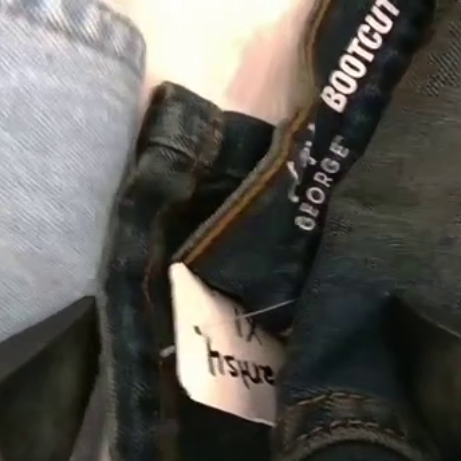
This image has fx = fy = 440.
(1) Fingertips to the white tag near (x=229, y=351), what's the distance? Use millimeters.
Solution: 15 millimeters
